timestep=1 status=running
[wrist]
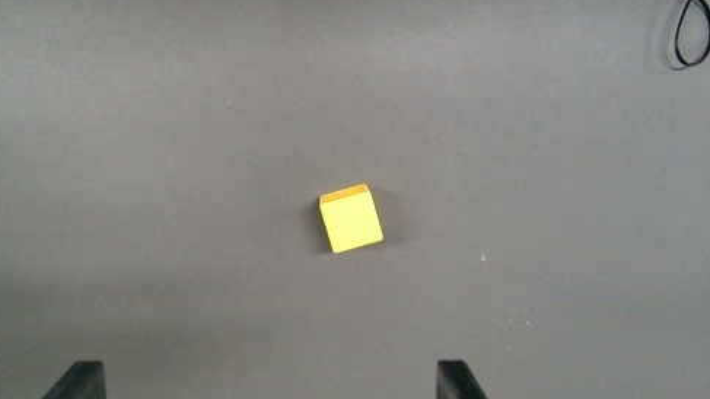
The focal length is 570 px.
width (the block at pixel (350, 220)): 5.3 cm
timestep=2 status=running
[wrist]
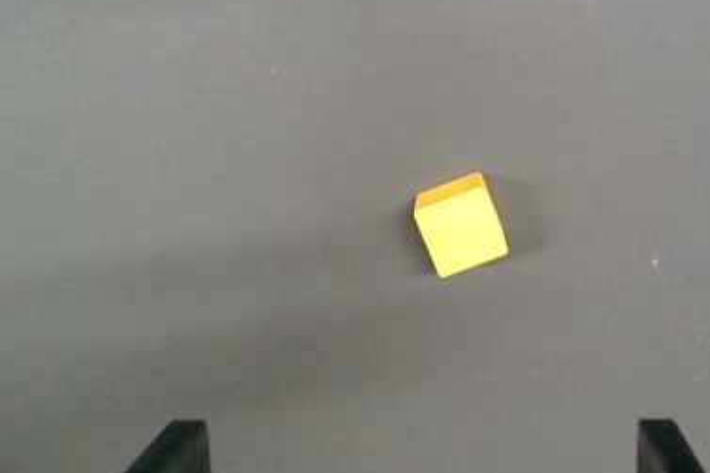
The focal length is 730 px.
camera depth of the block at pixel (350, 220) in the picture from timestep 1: 54.2 cm
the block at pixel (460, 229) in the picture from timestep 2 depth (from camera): 48.8 cm
